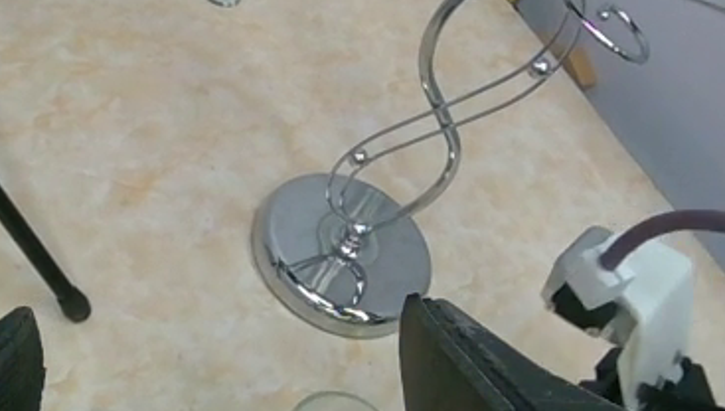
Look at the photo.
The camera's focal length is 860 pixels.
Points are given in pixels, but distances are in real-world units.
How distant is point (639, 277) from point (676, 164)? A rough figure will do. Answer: 66 centimetres.
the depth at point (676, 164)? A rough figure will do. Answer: 99 centimetres.
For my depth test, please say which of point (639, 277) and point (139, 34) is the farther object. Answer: Point (139, 34).
